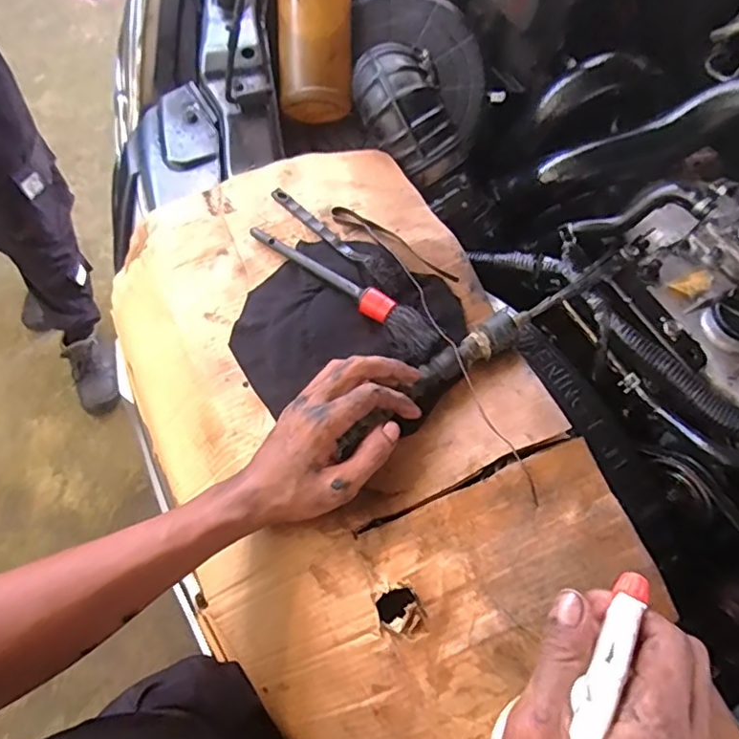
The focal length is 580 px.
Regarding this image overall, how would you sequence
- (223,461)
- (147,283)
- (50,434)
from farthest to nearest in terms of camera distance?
(50,434) > (147,283) > (223,461)

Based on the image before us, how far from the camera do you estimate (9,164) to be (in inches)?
48.61

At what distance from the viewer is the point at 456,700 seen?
412 mm

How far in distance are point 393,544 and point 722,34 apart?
2.899 feet

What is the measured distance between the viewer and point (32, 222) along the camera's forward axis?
1.309 meters

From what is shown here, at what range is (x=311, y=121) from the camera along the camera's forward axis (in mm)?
725

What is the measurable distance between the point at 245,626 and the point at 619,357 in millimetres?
418

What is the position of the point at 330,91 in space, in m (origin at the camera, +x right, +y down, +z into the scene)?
(-0.047, -0.330, 0.692)

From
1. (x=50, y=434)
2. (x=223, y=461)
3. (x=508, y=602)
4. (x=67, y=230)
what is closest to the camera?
(x=508, y=602)

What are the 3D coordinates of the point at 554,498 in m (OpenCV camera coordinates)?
(0.142, 0.100, 0.447)

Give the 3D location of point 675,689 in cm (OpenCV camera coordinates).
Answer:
(13.5, 14.2, 25.6)

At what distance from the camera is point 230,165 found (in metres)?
0.637

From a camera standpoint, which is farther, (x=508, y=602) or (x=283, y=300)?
(x=283, y=300)

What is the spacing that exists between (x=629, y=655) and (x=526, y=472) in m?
0.196

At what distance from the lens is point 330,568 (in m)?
0.458

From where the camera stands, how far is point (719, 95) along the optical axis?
0.688 m

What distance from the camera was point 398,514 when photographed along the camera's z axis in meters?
0.463

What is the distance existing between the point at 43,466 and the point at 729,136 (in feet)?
5.458

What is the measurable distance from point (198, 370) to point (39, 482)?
1.235 meters

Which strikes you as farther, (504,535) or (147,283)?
(147,283)

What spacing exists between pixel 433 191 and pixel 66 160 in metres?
1.813

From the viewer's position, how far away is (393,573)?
44.1 cm

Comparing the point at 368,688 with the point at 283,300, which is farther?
the point at 283,300
